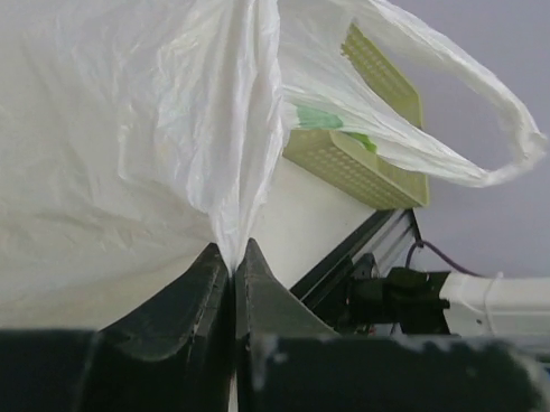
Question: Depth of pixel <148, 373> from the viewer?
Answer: 4.4 cm

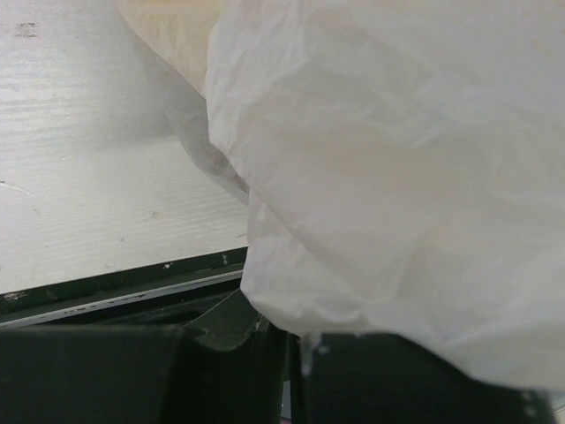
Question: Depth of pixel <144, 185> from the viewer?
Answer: 22.0 cm

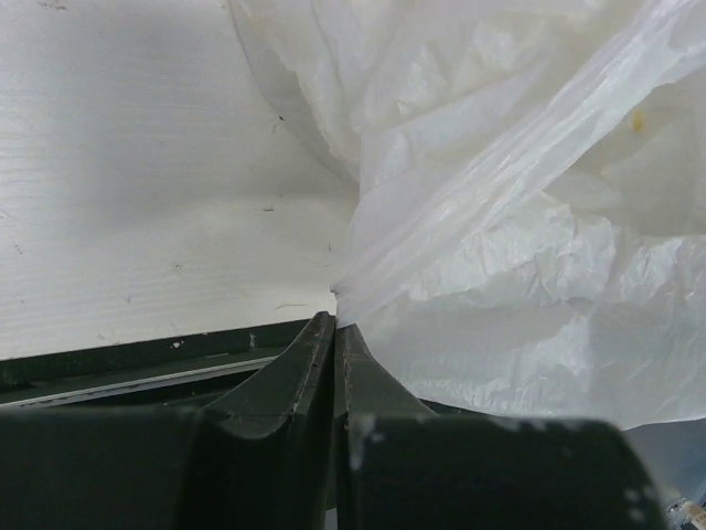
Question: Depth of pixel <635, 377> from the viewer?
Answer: 24.8 cm

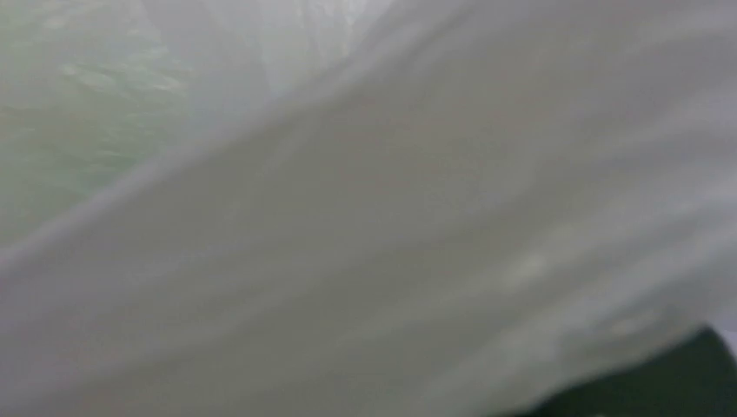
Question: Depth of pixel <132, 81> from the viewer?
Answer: 13.4 cm

